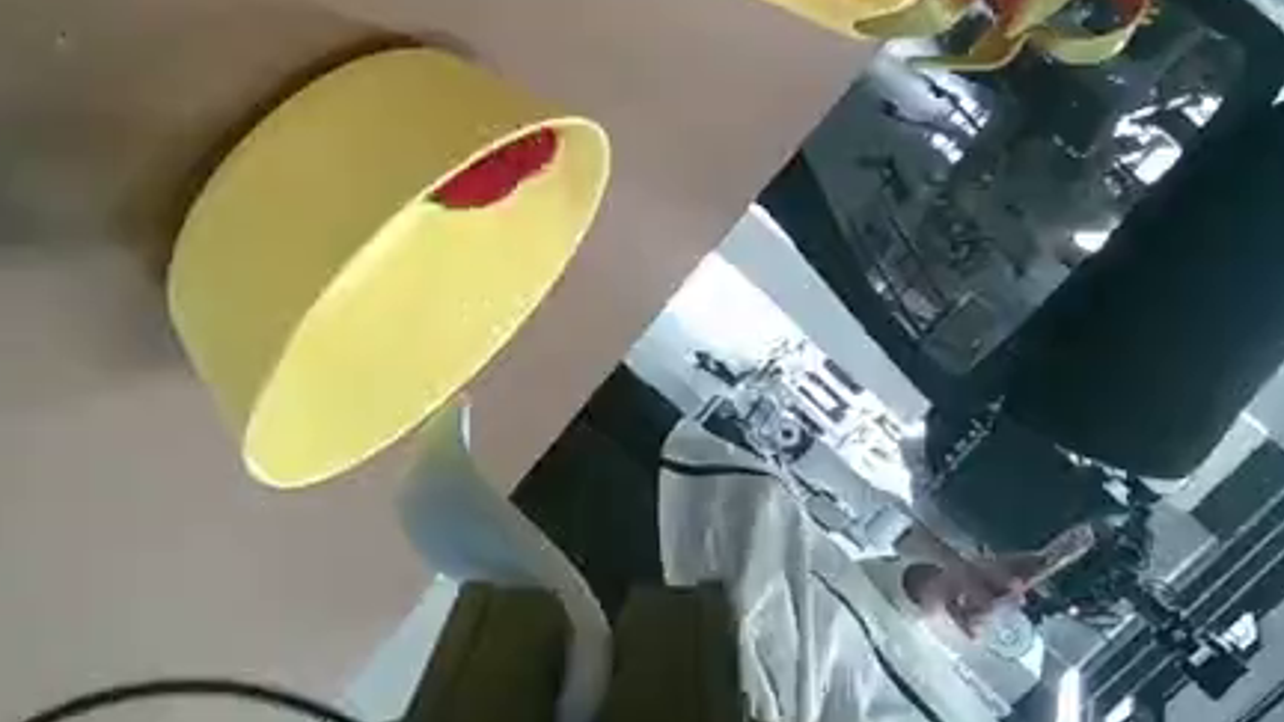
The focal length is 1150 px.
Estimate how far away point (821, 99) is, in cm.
62.9
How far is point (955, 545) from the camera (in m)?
2.19
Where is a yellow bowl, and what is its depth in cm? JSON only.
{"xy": [340, 265], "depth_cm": 22.9}
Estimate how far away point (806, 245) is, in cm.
121.2
